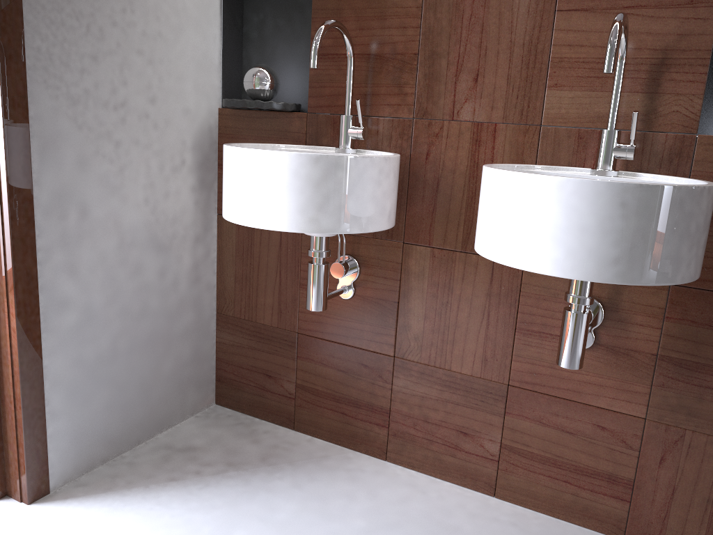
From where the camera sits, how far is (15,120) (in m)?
1.30

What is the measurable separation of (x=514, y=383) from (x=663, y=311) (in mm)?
388

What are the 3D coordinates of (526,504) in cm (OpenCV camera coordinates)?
(44, 60, 158)

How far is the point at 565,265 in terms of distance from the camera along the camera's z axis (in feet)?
3.37

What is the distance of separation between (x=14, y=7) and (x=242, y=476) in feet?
4.00

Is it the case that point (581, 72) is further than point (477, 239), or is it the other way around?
point (581, 72)

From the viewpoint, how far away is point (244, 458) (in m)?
1.74

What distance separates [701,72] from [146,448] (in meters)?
1.66

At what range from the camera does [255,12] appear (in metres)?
1.85

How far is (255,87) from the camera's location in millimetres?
1688

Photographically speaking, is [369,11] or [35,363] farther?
[369,11]

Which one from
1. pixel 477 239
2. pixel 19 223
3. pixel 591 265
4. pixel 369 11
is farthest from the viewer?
pixel 369 11

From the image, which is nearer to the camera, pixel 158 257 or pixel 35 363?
pixel 35 363

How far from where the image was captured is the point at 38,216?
1378mm

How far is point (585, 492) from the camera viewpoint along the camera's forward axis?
4.92ft

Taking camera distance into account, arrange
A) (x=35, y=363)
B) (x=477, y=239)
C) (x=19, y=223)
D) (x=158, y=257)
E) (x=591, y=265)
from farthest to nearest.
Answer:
(x=158, y=257)
(x=35, y=363)
(x=19, y=223)
(x=477, y=239)
(x=591, y=265)

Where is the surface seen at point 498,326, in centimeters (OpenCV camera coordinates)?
(35, 15, 153)

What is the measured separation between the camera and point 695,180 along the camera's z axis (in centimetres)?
117

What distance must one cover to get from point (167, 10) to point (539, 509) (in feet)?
5.24

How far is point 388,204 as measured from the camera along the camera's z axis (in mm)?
1390

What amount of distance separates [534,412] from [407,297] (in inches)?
16.9

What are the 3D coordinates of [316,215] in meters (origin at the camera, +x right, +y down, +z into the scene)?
(-0.08, -0.11, 1.29)

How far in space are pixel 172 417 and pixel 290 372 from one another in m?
0.38
